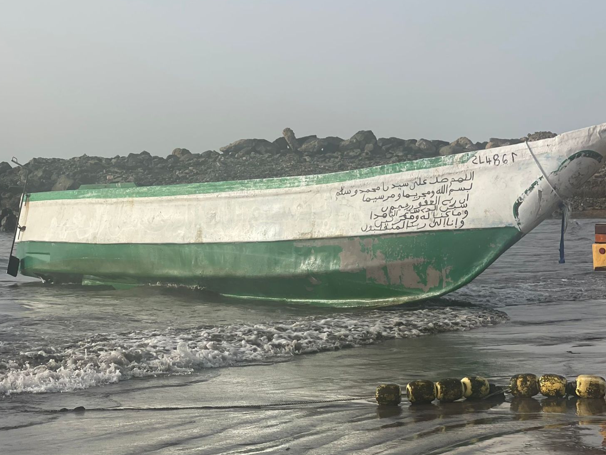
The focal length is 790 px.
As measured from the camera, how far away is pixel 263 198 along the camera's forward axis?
12.2 meters

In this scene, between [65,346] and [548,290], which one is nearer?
[65,346]

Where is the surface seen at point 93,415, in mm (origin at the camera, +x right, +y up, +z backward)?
(-1407, -1260, -5271)

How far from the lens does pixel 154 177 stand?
5359cm

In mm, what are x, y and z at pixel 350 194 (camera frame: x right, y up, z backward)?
(678, 474, -11272)

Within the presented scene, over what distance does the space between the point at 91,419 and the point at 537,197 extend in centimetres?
666

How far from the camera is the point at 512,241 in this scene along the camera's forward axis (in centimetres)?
1027

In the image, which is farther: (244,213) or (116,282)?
(116,282)

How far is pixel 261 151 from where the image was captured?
57.7 meters

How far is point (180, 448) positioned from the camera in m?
4.29

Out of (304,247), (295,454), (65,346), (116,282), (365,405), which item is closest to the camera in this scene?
(295,454)

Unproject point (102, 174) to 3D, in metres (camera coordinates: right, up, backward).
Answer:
(-14.05, 3.71, -54.79)

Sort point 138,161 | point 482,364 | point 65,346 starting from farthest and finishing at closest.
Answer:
point 138,161
point 65,346
point 482,364

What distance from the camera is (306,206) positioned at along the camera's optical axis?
11.7 m

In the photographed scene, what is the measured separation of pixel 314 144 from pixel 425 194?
45305mm

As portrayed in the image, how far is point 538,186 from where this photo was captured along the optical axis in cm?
989

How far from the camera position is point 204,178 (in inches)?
2028

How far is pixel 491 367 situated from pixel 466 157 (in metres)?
4.57

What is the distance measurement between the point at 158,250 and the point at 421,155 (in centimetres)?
4378

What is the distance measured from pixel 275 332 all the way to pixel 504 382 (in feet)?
11.7

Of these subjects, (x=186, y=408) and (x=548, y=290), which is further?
(x=548, y=290)

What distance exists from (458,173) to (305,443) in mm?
6833

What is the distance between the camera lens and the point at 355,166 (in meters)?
50.9
